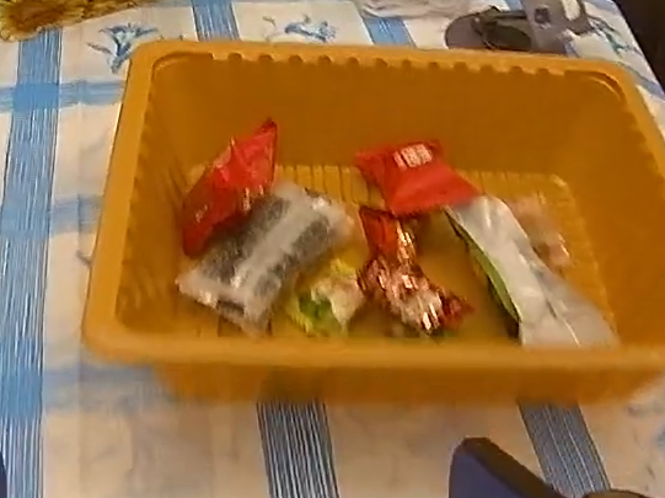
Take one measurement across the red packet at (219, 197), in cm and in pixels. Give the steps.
Real size ≈ 6.9 cm
Endpoints: (181, 238), (277, 137)
Size in pixels = sqrt((277 - 181)^2 + (238 - 137)^2) = 139 px
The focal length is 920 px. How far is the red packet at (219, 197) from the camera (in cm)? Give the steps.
Depth = focal length * real size / size in pixels = 920 * 6.9 / 139 = 45.7 cm
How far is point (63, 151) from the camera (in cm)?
51.5
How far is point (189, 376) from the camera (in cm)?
37.5
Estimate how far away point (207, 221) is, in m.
0.440
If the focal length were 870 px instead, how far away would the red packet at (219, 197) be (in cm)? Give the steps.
Depth = focal length * real size / size in pixels = 870 * 6.9 / 139 = 43.2 cm
